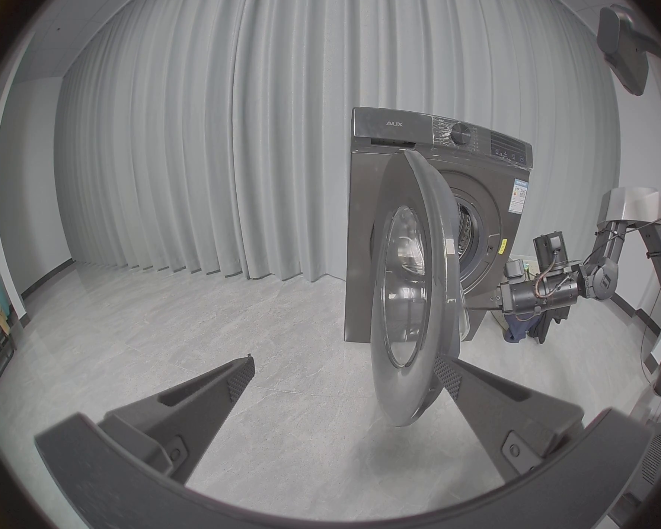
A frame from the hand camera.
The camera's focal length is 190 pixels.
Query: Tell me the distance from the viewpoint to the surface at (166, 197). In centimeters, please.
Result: 105
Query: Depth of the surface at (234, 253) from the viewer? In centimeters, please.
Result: 121
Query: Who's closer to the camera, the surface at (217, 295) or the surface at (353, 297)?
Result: surface at (353, 297)
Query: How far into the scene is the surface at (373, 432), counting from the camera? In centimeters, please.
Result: 46
